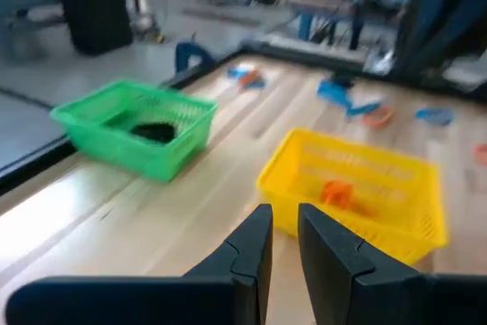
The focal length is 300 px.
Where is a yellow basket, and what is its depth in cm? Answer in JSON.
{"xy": [359, 193], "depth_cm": 32.8}
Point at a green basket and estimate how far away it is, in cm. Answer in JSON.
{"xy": [136, 126], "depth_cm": 37.1}
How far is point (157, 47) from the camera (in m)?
3.504
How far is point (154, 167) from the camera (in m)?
0.310
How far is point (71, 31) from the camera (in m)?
3.008
